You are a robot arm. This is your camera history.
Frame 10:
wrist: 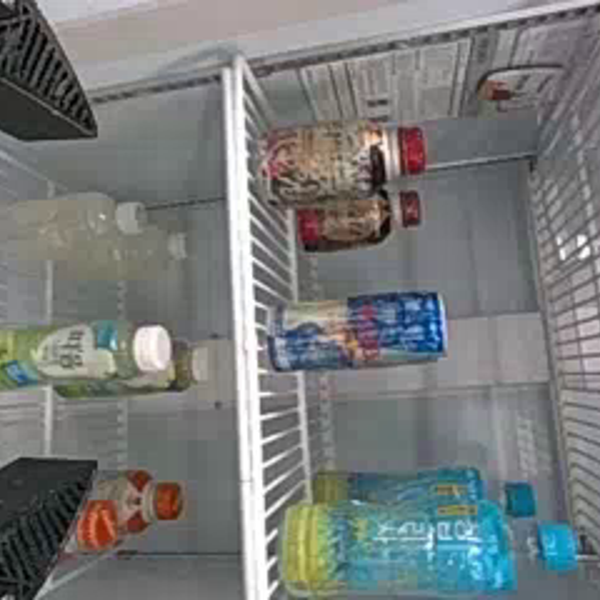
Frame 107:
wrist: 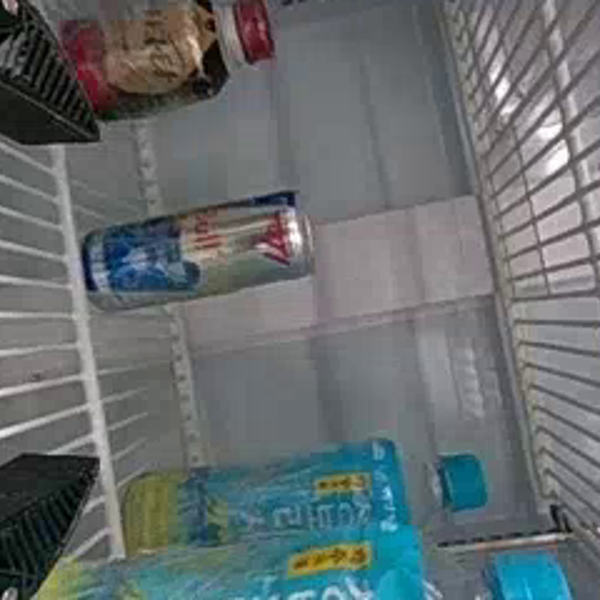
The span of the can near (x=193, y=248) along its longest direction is 132 mm.
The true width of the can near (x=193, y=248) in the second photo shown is 49 mm.
